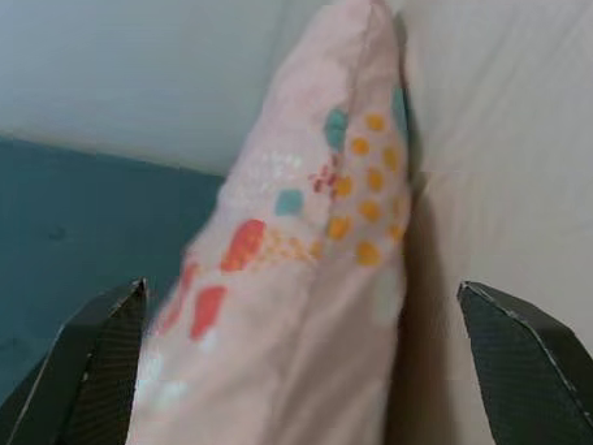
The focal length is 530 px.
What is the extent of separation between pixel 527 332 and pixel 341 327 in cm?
17.3

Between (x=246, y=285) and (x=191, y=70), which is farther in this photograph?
(x=191, y=70)

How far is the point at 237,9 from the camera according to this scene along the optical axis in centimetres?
83.8

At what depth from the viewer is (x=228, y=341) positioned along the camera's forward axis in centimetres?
25.7

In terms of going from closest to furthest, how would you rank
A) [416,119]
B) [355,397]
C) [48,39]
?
1. [355,397]
2. [416,119]
3. [48,39]

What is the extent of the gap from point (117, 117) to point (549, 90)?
2.622 ft

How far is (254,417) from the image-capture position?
0.232 m

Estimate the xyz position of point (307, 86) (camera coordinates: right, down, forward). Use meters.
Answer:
(0.006, -0.085, 0.335)

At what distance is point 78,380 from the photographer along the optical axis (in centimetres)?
7.3

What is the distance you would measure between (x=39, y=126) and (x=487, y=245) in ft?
2.778

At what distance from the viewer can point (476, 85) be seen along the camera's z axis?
0.267 m

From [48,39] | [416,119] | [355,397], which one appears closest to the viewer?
[355,397]

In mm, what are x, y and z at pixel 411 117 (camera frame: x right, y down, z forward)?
(69, -64, 328)

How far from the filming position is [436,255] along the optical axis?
282 mm

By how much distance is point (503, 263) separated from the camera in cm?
23.0

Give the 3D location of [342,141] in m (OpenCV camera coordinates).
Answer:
(0.025, -0.045, 0.295)

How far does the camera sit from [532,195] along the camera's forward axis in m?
0.219

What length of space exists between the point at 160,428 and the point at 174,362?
0.122 ft

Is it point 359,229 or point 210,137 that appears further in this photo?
point 210,137

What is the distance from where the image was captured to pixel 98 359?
0.079m

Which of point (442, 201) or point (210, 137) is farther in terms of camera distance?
point (210, 137)

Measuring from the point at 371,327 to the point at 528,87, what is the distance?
13.1cm

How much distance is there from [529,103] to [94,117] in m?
0.806
